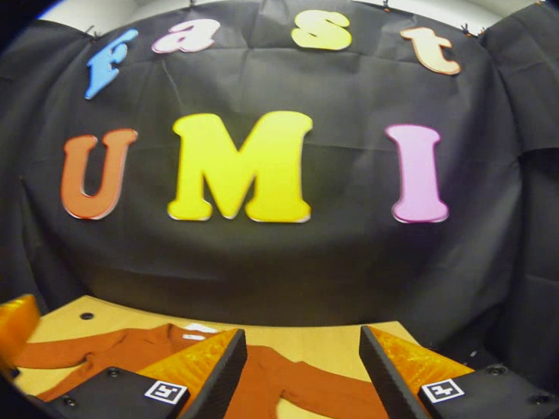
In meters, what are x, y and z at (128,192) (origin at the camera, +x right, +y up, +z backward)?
(-0.424, 0.059, -0.596)

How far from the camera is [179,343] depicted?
1.616 ft

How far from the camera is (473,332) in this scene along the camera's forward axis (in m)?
0.577

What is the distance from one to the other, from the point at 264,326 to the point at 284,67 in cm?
87.8

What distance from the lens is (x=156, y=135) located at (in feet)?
2.014

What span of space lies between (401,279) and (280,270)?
350mm

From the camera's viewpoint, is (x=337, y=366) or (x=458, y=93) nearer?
(x=337, y=366)

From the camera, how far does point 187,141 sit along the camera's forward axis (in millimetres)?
611

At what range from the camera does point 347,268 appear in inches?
23.90

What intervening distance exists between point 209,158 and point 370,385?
0.690m

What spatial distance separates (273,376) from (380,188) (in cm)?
56.3

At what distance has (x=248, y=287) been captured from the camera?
0.619 m

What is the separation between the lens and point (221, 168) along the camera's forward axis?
1.977 ft

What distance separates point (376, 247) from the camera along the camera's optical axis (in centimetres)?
59.8

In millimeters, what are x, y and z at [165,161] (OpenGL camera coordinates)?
(-313, 151, -612)

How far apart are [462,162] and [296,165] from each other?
51.8 cm

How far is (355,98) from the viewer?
624 mm

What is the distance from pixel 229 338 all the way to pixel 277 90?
0.685 metres

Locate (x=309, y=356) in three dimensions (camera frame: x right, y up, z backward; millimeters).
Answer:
(61, -388, -476)

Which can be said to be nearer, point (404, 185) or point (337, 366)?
point (337, 366)
